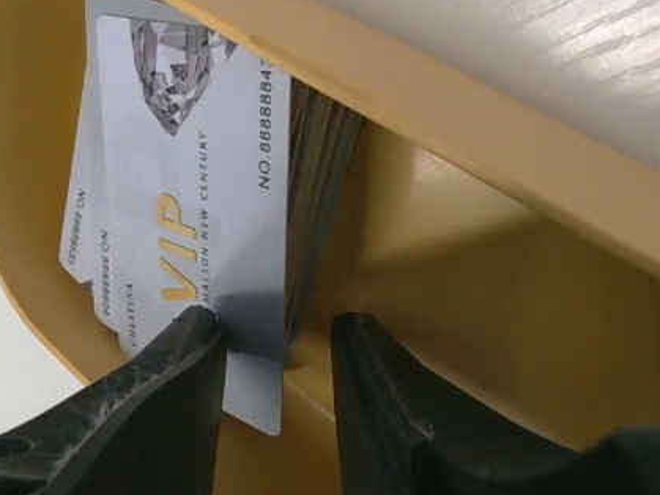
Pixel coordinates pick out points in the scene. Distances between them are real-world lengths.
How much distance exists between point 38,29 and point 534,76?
0.113 metres

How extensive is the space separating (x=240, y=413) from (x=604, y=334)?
77 millimetres

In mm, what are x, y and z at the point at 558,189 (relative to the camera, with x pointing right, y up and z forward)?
(30, 8, 91)

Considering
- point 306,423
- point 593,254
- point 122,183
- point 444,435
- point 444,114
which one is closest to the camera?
point 444,435

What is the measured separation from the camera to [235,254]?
0.448 ft

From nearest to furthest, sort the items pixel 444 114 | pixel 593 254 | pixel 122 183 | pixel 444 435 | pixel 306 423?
pixel 444 435 < pixel 444 114 < pixel 593 254 < pixel 122 183 < pixel 306 423

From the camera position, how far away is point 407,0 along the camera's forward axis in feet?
0.441

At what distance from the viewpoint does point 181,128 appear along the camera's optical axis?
5.30 inches

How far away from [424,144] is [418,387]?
0.114 feet

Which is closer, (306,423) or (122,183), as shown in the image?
(122,183)

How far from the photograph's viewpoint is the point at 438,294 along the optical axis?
0.147m

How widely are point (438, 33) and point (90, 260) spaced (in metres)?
0.102

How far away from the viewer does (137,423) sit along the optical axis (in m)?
0.084

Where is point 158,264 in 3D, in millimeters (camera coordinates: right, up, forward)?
(-39, -4, 152)

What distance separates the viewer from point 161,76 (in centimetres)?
13.4

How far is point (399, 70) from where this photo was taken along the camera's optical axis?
11.6 centimetres

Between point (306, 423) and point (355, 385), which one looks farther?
point (306, 423)

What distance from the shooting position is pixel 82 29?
164 millimetres

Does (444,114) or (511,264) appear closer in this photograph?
(444,114)

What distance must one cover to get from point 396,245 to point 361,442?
62 millimetres

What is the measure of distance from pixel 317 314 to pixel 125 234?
0.050 m

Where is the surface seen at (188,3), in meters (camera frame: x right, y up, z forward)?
(-0.023, 0.040, 0.110)

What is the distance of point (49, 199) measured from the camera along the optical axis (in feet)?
0.602
